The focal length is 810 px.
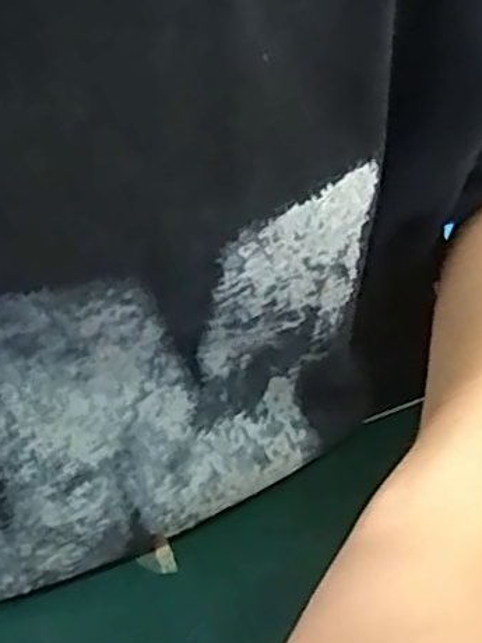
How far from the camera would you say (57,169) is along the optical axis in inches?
8.17

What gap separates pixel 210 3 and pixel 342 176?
7.4cm

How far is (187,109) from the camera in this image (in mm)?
217

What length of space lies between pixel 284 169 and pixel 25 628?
19.8 cm

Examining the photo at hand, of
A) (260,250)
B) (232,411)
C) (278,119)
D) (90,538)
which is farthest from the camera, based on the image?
(232,411)

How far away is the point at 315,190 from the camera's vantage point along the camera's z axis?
0.254m

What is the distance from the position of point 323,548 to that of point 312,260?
0.405 feet

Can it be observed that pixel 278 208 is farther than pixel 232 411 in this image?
No

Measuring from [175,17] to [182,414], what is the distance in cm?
15.4

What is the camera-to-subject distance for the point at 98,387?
0.289m

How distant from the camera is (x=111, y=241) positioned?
233 mm

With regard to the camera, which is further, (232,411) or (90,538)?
(232,411)

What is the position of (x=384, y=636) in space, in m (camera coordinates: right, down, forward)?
(0.031, 0.067, 0.167)

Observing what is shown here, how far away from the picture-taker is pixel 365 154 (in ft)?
0.853

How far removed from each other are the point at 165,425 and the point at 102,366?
39mm

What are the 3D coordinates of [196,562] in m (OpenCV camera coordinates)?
(-0.018, 0.098, 0.323)

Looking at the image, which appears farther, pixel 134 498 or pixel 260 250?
pixel 134 498

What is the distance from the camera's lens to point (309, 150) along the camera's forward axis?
24.6 cm

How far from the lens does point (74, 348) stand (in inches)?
10.83

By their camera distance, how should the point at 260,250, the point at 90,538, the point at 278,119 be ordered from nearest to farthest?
the point at 278,119
the point at 260,250
the point at 90,538

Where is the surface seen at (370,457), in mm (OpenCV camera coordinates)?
(57, 60, 351)

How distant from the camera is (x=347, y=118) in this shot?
0.809ft

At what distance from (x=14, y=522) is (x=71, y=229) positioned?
0.107 m
